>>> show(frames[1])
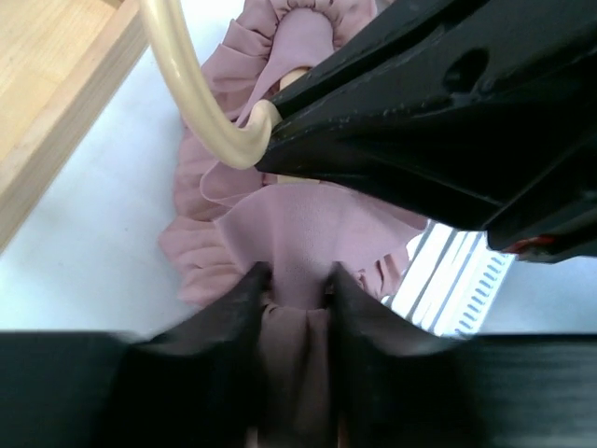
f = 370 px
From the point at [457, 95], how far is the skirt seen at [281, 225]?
Straight line: 0.069 m.
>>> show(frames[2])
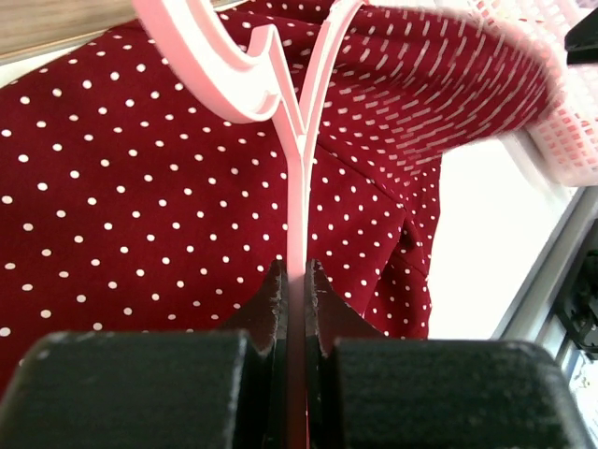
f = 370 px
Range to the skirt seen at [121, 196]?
Looks like 0.179 m.
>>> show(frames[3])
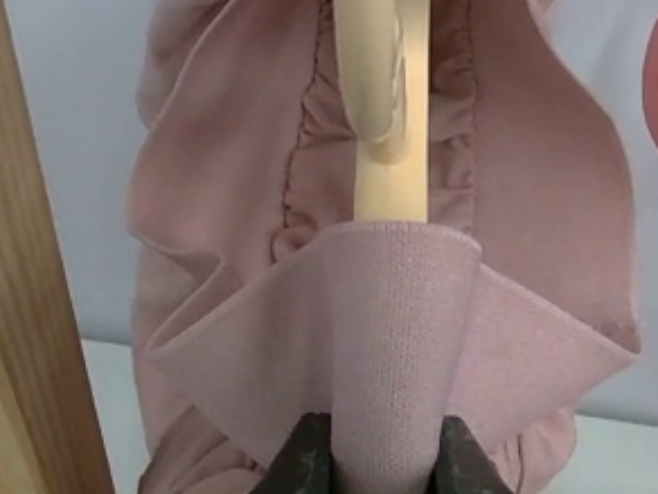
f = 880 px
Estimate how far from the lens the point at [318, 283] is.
Depth: 0.135 m.
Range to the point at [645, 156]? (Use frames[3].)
It's 0.521 m away.
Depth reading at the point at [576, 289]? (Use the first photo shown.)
Its depth is about 0.461 m.
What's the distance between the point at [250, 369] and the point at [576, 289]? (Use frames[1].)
Roughly 0.524 m.
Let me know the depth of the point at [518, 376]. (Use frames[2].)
It's about 0.032 m away.
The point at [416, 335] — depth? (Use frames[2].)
Around 0.235 m.
